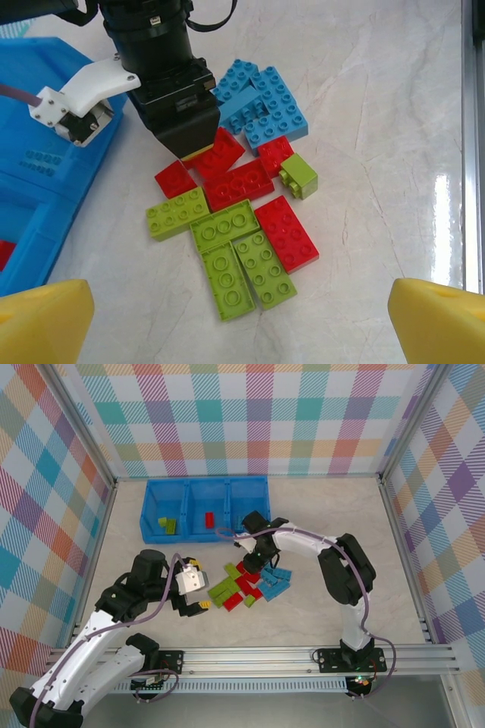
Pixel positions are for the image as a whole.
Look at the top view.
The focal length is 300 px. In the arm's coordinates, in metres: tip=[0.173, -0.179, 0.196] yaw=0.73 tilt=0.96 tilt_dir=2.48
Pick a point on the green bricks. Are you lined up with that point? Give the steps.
Green bricks: at (245, 261)
Going straight down, the gripper lands at: (292, 320)
Error right in the picture ≈ -0.037 m
Error up in the picture ≈ 0.050 m
Picture right, in the arm's axes = (cos(yaw), sin(yaw)) = (cos(0.73), sin(0.73)) = (0.745, 0.667)
Picture up, in the arm's axes = (-sin(yaw), cos(yaw)) = (-0.667, 0.745)
Move = error right × picture right + error up × picture up = -0.037 × (0.745, 0.667) + 0.050 × (-0.667, 0.745) = (-0.061, 0.013) m
Goal = tip + move = (0.173, -0.179) + (-0.061, 0.013) = (0.112, -0.166) m
Distance to move = √((-0.061)² + 0.013²) = 0.062 m
Lined up (within 0.02 m)? 0.062 ≥ 0.02, so no
